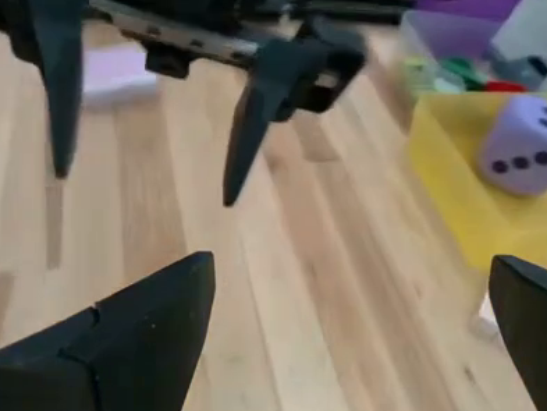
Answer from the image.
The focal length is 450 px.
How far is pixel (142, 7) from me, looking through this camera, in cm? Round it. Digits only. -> 20
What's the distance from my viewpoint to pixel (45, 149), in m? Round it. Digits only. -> 0.41
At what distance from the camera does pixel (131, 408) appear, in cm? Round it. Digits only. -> 7
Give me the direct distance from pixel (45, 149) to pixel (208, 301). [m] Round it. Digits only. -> 0.36
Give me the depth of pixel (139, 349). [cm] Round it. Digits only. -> 7
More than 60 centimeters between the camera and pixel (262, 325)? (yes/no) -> no
